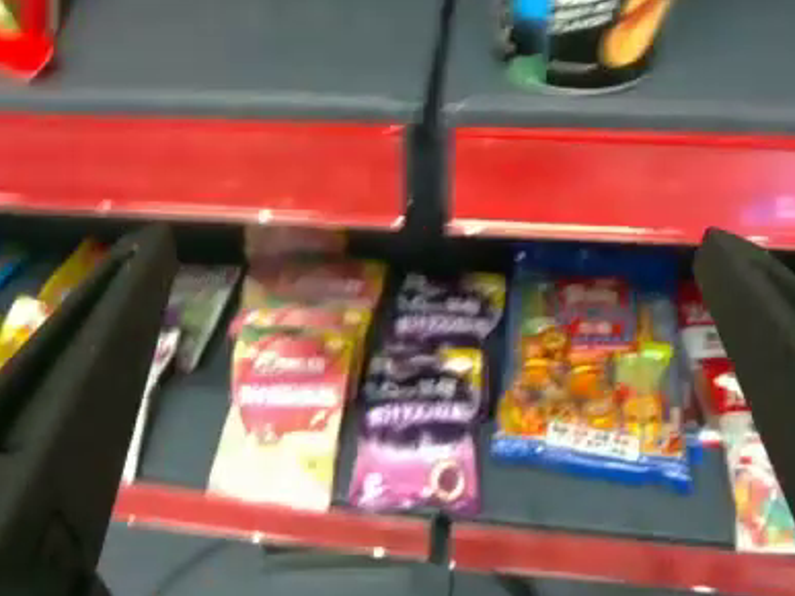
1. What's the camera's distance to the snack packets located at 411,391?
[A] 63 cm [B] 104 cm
[A]
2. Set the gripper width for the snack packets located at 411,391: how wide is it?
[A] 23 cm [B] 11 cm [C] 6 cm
[B]
